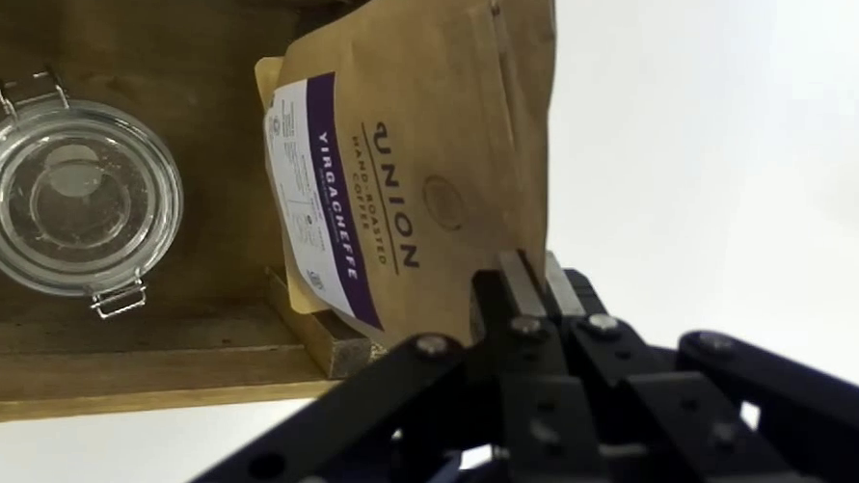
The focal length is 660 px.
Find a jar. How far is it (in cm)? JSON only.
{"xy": [70, 184], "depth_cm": 30.9}
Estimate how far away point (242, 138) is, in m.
0.440
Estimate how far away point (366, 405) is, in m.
0.104
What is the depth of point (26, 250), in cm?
30.6
